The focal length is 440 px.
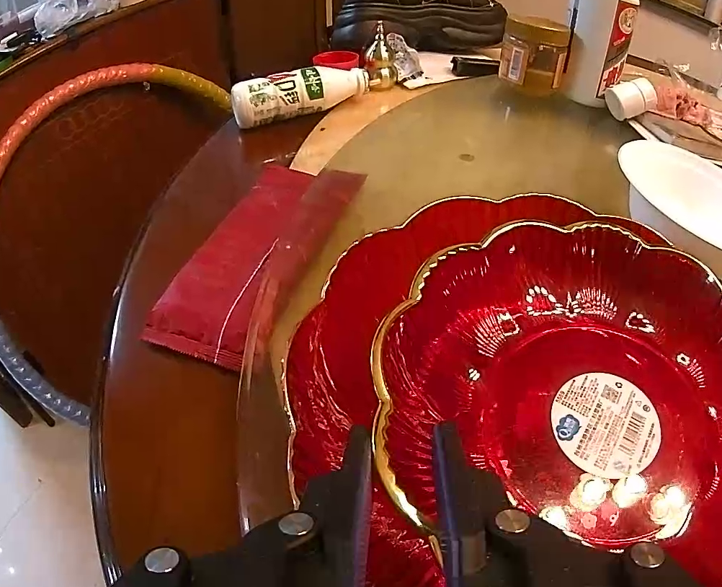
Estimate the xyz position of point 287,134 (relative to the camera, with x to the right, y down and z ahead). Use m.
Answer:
(-0.076, -0.159, 0.423)

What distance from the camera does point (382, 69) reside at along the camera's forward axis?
1.584ft

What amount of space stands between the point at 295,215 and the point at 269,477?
0.568 ft

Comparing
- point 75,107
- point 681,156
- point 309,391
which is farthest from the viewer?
point 75,107

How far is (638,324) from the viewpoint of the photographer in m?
0.163

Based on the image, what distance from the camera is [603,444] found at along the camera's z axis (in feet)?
0.441

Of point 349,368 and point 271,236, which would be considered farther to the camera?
point 271,236

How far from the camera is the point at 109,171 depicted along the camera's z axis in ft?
3.005

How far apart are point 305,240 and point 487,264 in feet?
0.459

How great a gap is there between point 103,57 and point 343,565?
113.3 cm

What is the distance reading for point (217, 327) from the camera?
0.243 m

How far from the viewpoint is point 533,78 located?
40.9cm

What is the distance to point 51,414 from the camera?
3.346 feet

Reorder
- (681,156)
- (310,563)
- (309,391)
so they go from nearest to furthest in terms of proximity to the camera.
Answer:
(310,563)
(309,391)
(681,156)

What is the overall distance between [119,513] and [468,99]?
45.6 centimetres

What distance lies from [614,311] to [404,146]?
23.6 centimetres

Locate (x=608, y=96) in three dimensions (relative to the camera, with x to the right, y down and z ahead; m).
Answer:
(0.264, -0.222, 0.399)

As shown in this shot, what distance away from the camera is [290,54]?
131.9cm

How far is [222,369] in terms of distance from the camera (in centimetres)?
23.6

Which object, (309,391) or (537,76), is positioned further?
(537,76)

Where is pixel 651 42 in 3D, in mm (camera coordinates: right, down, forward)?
(1007, -933, 1155)

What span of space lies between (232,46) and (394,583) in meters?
1.352

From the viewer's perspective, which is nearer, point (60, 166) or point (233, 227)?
point (233, 227)
